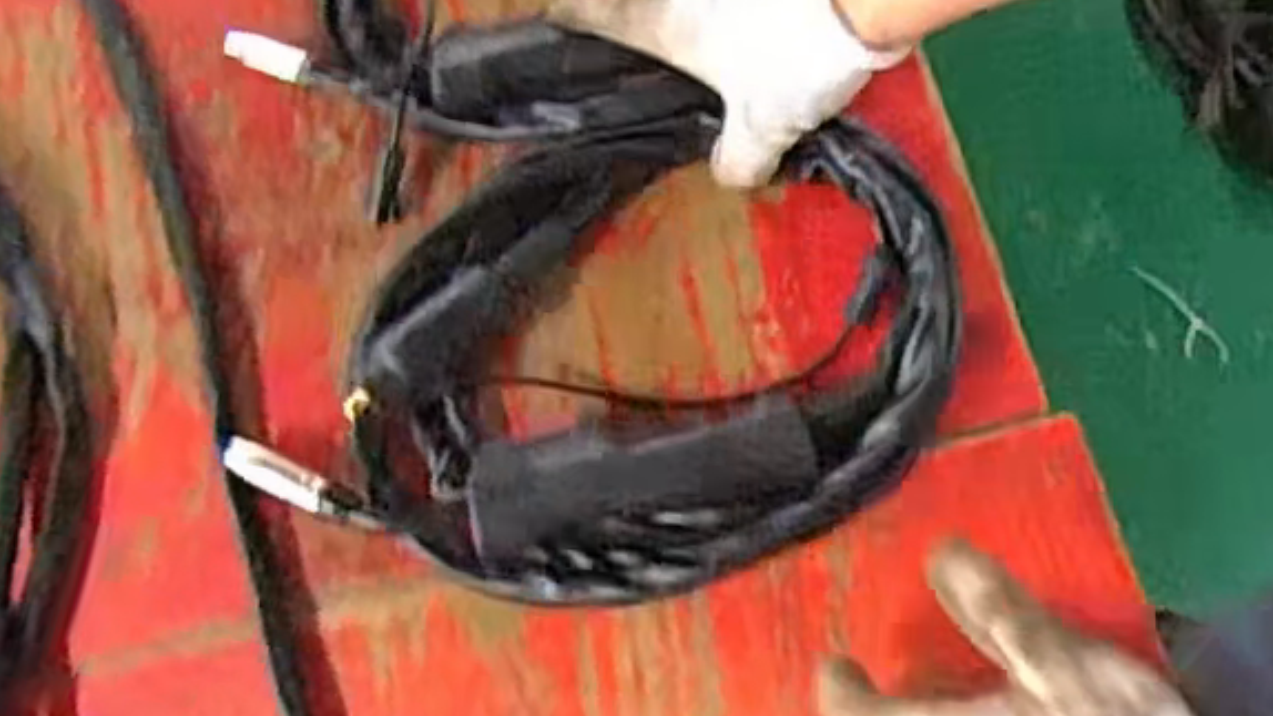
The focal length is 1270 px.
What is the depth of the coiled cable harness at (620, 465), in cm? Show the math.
Edges: (247, 486), (931, 195)
Actual size ~ 35.2 cm
Apparent size = sqrt((931 - 247)**2 + (486 - 195)**2) = 743 px
Distance = focal length * actual size / apparent size = 1270 * 35.2 / 743 = 60.2 cm
